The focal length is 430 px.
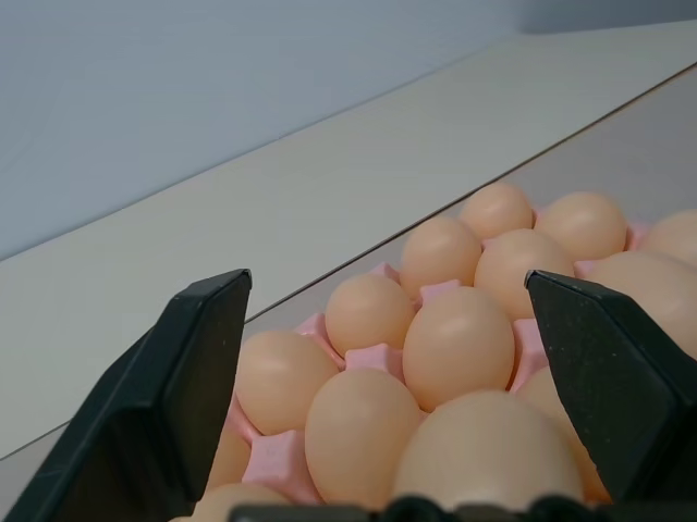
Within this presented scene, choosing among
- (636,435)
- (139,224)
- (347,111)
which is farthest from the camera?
(347,111)

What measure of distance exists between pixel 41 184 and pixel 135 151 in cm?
10.5

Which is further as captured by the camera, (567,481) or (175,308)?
(567,481)

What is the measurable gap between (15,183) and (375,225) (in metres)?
0.412

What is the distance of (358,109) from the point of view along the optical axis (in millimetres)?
630

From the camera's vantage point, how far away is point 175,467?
2.54 inches

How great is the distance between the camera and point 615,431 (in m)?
0.070

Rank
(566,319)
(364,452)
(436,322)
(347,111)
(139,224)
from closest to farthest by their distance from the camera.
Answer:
(566,319), (364,452), (436,322), (139,224), (347,111)

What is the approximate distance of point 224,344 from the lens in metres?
0.081

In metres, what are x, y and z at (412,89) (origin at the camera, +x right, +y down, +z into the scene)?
(0.096, -0.263, 0.646)

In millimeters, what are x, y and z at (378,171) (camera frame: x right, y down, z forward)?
(28, -86, 402)

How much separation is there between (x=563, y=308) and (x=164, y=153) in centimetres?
53.6

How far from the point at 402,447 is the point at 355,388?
2.1 cm

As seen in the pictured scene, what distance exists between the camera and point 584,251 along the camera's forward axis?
179 mm

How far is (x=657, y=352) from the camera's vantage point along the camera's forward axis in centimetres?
6.4

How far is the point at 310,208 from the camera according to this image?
0.371 metres

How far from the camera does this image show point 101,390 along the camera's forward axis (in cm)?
6.1

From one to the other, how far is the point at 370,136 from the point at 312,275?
0.919ft

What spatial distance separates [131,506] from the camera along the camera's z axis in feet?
0.198

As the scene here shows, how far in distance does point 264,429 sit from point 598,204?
16.8cm

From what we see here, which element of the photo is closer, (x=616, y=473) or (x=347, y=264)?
(x=616, y=473)

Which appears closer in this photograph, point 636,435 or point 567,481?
point 636,435

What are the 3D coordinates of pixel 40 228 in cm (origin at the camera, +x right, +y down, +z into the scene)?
(-35.2, -3.9, 48.5)
